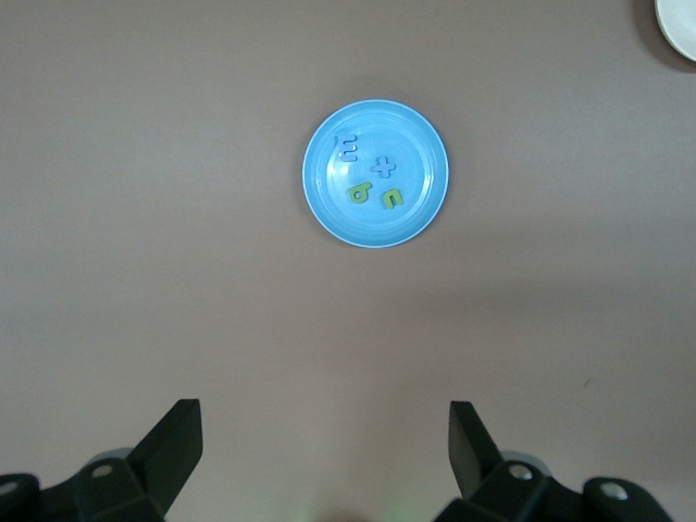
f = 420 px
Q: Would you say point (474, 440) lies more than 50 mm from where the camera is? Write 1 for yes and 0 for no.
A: 1
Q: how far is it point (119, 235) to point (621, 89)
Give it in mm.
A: about 745 mm
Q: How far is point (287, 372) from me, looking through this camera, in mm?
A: about 658 mm
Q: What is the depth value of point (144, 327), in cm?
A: about 65.1 cm
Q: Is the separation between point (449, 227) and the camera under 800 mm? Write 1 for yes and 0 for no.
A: 1
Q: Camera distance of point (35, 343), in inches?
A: about 26.0 in
